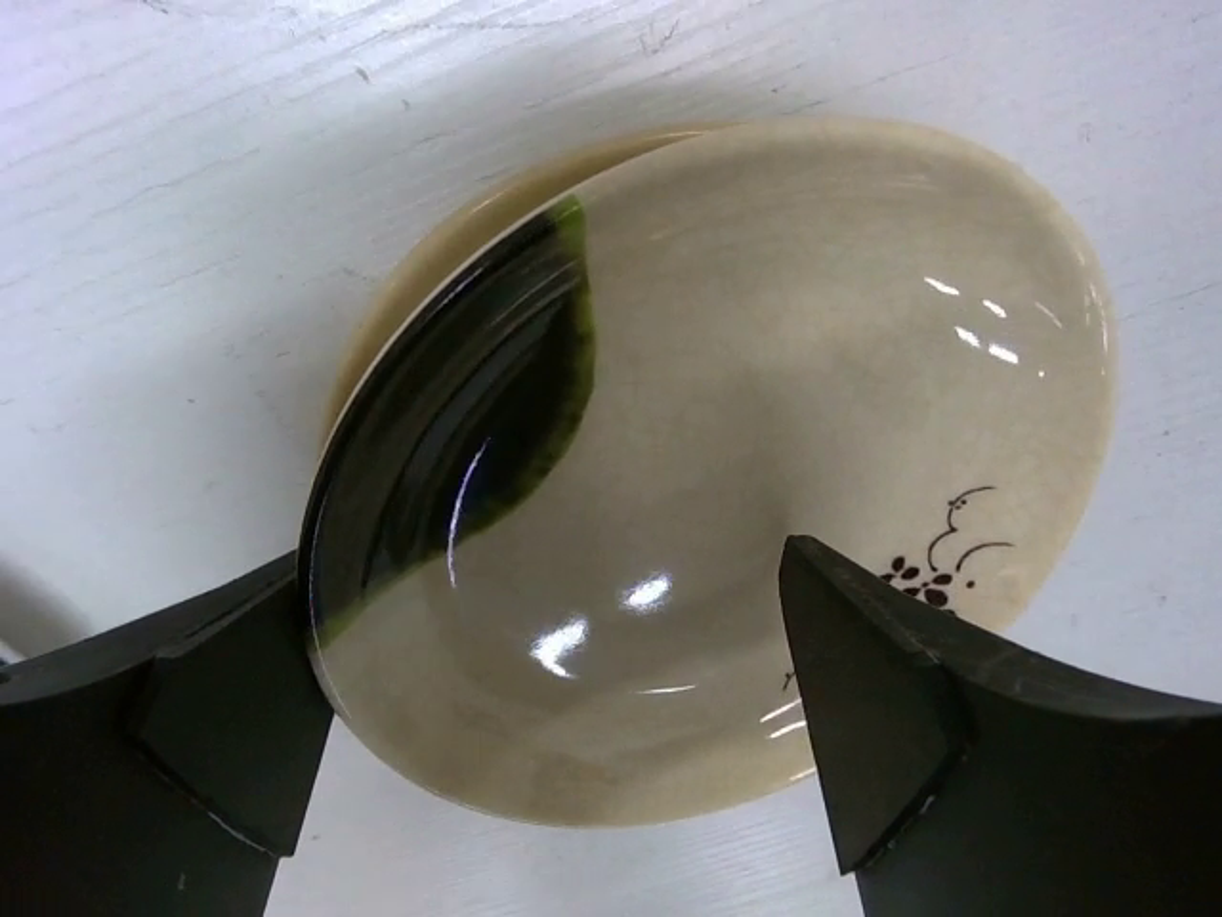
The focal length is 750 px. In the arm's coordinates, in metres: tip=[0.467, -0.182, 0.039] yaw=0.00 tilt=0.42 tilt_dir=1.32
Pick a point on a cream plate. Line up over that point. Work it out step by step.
Cream plate: at (829, 329)
Going straight down, the gripper lands at: (569, 550)
Gap right in the picture: about 0.047 m
Gap up in the picture: about 0.044 m
Picture right, in the arm's axes = (cos(yaw), sin(yaw)) = (cos(0.00), sin(0.00)) = (1.000, 0.000)
Picture up, in the arm's axes = (-sin(yaw), cos(yaw)) = (0.000, 1.000)
Move = gap right * picture right + gap up * picture up = 0.047 * (1.000, 0.000) + 0.044 * (0.000, 1.000) = (0.047, 0.044) m
Goal = tip + move = (0.467, -0.182) + (0.047, 0.044) = (0.514, -0.138) m
Distance to move = sqrt(0.047^2 + 0.044^2) = 0.064 m
Lined up before moving (within 0.02 m)? 0.064 >= 0.02, so no
